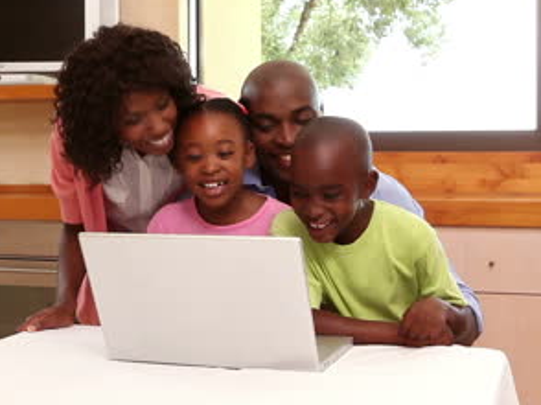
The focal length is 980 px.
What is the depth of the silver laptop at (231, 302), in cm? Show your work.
Edge pixels: (102, 332), (351, 339)
True span ≈ 28.2 cm
Span in the image = √((351 − 102)² + (339 − 332)²) = 249 px
Depth = focal length × true span / span in the image = 980 × 28.2 / 249 = 111.0 cm
